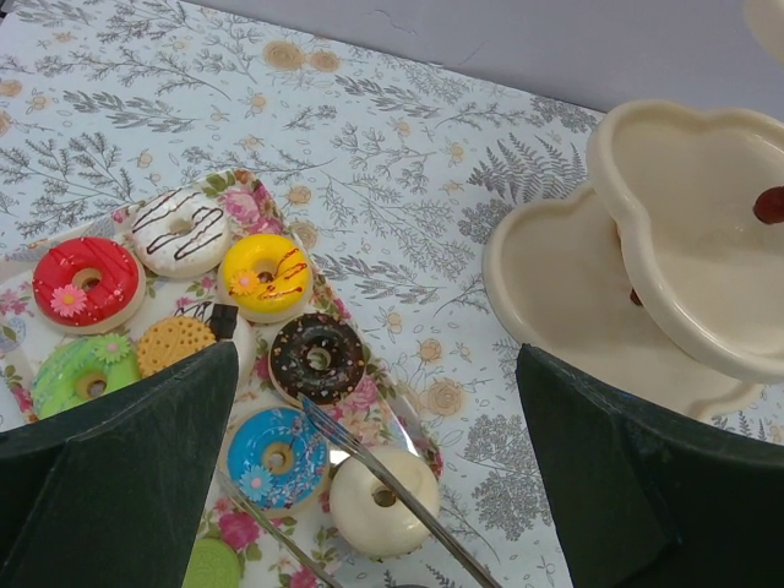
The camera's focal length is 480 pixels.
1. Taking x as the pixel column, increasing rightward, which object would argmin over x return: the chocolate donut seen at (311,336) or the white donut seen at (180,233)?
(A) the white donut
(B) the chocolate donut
(A) the white donut
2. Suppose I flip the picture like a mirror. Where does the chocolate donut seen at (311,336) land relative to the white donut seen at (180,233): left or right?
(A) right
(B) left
(B) left
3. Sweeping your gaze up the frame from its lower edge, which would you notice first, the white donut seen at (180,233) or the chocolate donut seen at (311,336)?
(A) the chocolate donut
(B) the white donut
(A) the chocolate donut
